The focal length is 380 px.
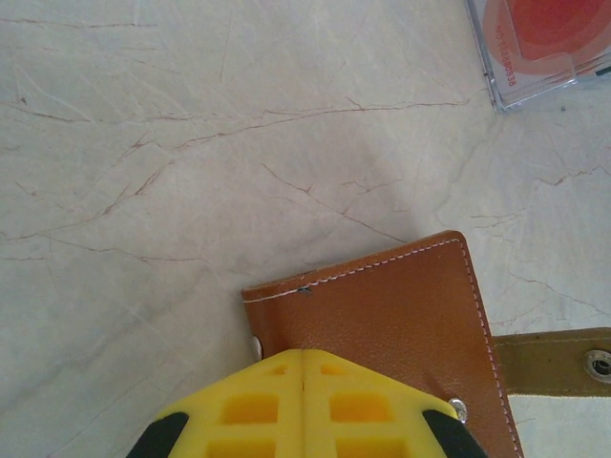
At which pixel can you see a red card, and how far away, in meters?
(544, 29), 0.154 meters

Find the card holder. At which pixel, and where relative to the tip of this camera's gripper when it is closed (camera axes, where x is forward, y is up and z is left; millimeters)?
(382,305), offset (14, 14, -23)

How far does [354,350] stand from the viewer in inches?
4.01

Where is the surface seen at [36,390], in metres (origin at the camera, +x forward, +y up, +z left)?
(0.078, -0.034, 0.056)

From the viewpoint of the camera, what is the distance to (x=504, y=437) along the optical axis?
0.398 ft

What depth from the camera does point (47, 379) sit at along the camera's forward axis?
79mm

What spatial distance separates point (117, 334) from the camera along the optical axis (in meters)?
0.087

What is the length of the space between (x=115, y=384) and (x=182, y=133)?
6.4 cm

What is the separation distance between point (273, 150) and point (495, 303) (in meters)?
0.111

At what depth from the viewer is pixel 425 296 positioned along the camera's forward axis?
0.114 metres

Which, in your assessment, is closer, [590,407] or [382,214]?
[382,214]

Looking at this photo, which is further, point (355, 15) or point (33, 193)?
point (355, 15)

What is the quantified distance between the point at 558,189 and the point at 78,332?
0.213m

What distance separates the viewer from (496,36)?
16.6 centimetres

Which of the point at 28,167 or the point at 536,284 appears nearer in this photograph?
the point at 28,167

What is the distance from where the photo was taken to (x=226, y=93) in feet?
0.356

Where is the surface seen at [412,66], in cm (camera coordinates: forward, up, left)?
(14.9, 6.5, -4.5)

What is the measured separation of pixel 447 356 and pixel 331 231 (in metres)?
0.052

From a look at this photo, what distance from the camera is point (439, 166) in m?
0.148
